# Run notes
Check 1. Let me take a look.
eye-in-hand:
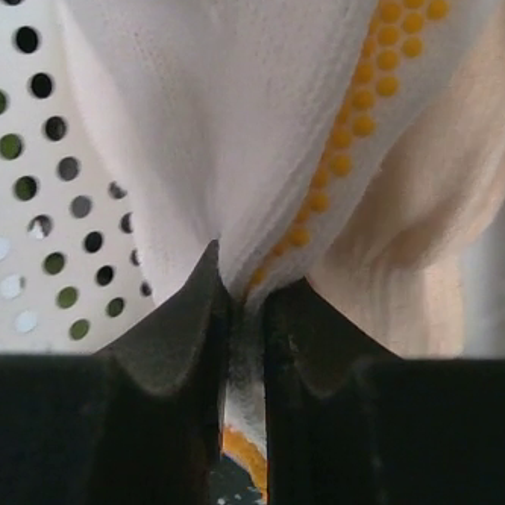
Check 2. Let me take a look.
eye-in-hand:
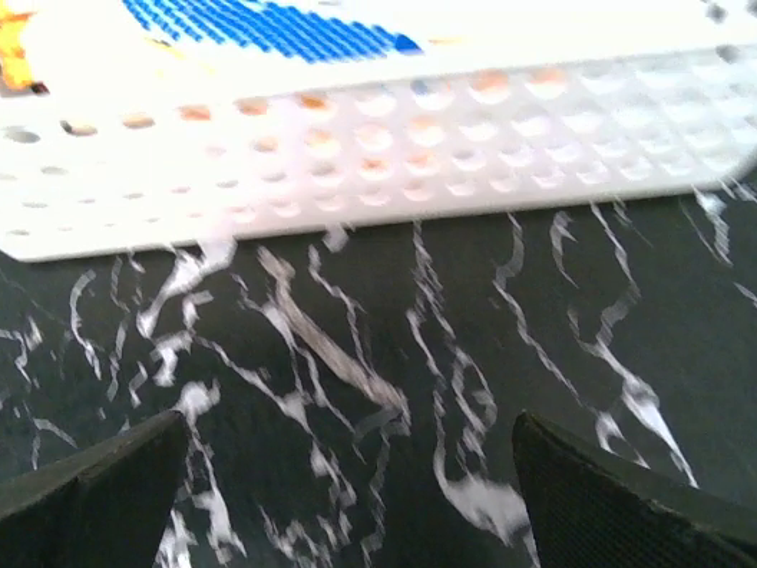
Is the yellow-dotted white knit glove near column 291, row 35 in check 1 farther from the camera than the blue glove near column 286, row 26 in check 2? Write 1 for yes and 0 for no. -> 0
